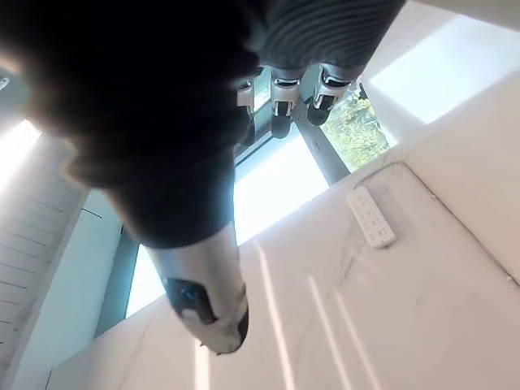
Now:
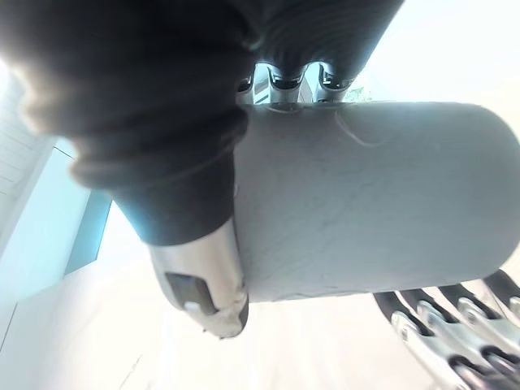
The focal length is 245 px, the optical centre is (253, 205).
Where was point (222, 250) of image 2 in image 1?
moved
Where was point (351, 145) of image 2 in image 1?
moved
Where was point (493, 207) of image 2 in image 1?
out of view
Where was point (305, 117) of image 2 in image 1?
moved
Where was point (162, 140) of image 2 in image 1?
on the gripper
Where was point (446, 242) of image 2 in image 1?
out of view
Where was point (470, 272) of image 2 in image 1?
out of view
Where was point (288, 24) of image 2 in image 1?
on the gripper
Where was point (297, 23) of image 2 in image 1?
on the gripper
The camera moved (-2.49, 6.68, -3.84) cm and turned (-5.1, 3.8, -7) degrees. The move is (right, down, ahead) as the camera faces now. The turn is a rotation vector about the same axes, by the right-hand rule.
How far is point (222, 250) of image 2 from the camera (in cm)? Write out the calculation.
Same point in image 1: it moved, so can't triangulate
Depth ≈ 7.3 cm
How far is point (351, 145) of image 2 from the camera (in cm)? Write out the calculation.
Same point in image 1: it moved, so can't triangulate
Depth ≈ 8.3 cm
